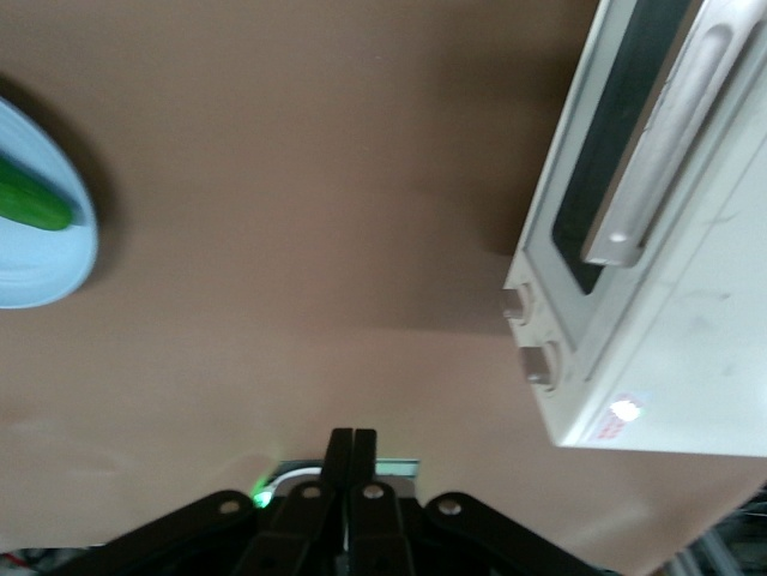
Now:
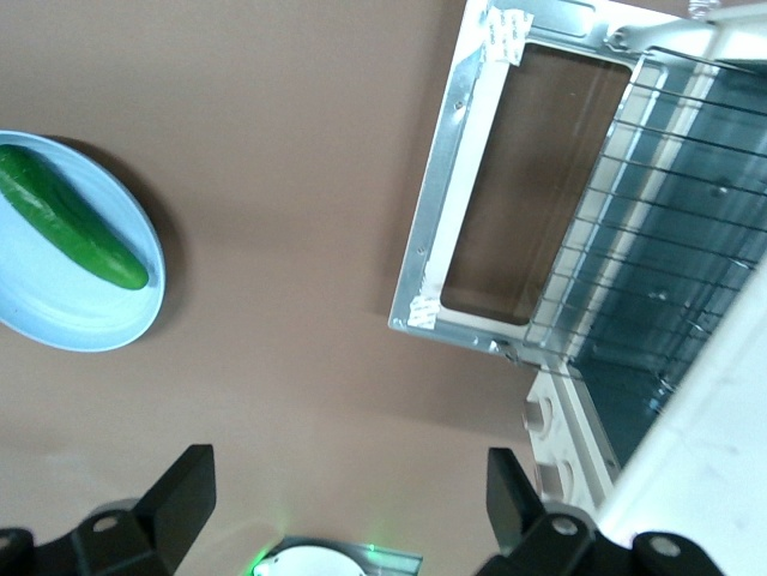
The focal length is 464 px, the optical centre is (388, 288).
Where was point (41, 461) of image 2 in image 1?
[10, 430]
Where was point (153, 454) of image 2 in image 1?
[129, 404]
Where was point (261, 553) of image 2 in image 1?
[259, 482]
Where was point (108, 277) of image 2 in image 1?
[24, 219]
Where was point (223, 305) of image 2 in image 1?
[167, 235]
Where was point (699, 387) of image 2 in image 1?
[689, 231]
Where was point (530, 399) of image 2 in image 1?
[507, 287]
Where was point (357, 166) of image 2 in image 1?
[288, 49]
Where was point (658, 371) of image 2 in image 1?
hidden
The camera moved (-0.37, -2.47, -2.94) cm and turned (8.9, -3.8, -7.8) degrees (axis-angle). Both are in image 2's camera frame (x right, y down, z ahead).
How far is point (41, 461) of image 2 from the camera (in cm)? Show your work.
Match in image 1: (10, 430)
Lens distortion: small
Corrected for the turn = (10, 430) rotated by (-8.9, 3.8, 7.8) degrees = (21, 451)
Shift in x = 21 - 41 = -20 px
Pixels from centre = 21 - 388 = -367 px
Depth = (focal length × move right - pixels from centre × move ahead) / shift = (464 × (-0.37) - (-367) × (-2.94)) / (-20) = (-171.68 - 1078.98) / (-20) = -1250.66 / (-20) = 62.5 cm
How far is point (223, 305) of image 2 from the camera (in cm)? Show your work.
Match in image 1: (167, 235)
Lens distortion: small
Corrected for the turn = (167, 235) rotated by (-8.9, 3.8, 7.8) degrees = (210, 281)
Shift in y = 281 - 305 = -24 px
Pixels from centre = 281 - 288 = -7 px
Depth = (focal length × move down - pixels from centre × move ahead) / shift = (464 × (-2.47) - (-7) × (-2.94)) / (-24) = (-1146.08 - 20.58) / (-24) = -1166.66 / (-24) = 48.6 cm
